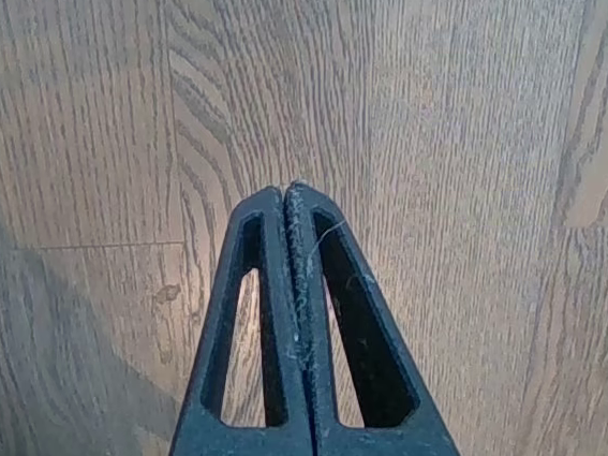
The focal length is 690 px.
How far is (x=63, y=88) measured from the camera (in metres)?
0.42

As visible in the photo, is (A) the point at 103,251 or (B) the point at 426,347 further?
(B) the point at 426,347

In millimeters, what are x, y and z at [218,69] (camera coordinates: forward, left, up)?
(425, 54, 98)

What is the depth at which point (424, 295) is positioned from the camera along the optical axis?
495 millimetres

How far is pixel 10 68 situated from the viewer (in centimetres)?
41.4

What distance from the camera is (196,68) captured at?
16.66 inches

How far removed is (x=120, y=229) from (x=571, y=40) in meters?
0.31

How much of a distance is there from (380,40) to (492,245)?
6.33 inches

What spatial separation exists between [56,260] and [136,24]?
0.17 meters

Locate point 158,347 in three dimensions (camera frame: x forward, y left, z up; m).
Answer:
(0.501, 0.109, -0.089)

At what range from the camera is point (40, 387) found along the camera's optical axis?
50.7 cm

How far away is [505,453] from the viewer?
55.5cm

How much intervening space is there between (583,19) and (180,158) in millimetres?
259

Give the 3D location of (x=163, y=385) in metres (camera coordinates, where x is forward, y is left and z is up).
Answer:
(0.515, 0.108, -0.121)

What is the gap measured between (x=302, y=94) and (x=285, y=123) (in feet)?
0.07

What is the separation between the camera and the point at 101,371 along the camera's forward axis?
0.51m

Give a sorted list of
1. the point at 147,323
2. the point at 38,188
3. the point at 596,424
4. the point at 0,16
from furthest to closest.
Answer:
the point at 596,424
the point at 147,323
the point at 38,188
the point at 0,16

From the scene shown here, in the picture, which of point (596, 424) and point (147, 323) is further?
point (596, 424)

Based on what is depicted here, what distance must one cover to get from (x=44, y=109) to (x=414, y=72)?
23.4 cm

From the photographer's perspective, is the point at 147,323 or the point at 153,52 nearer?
the point at 153,52

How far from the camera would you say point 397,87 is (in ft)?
1.43

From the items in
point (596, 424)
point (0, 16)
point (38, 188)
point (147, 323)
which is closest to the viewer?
point (0, 16)

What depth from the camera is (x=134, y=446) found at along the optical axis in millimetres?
534
